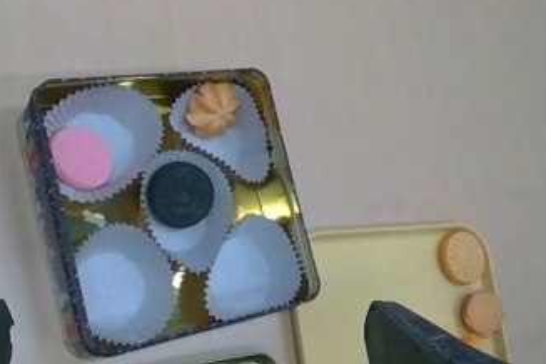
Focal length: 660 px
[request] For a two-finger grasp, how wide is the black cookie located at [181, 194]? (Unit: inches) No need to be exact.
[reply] 2
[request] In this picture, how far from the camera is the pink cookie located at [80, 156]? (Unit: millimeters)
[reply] 422
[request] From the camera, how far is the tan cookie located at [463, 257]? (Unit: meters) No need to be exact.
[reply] 0.58
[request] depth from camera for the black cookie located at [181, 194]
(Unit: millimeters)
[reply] 445
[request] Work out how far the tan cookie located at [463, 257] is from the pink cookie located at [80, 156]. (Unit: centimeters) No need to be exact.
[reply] 35
